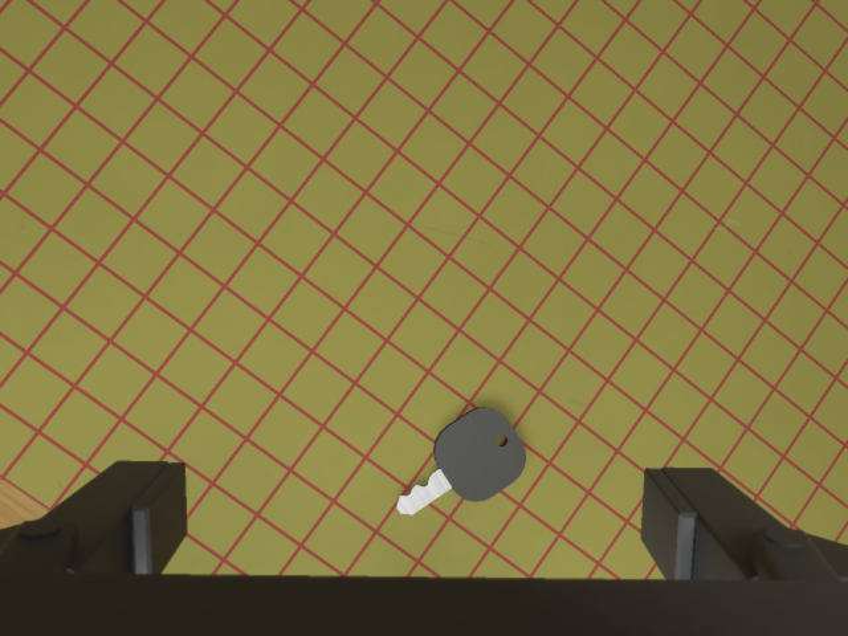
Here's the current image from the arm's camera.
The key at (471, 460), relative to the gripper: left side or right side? right
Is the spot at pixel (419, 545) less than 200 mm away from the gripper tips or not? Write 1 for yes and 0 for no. 1
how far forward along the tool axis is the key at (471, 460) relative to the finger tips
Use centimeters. roughly 14.6 cm
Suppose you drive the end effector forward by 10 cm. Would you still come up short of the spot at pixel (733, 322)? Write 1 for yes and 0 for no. 1
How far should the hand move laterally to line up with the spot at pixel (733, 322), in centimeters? right 11.1 cm
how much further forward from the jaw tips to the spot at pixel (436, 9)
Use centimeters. roughly 17.3 cm
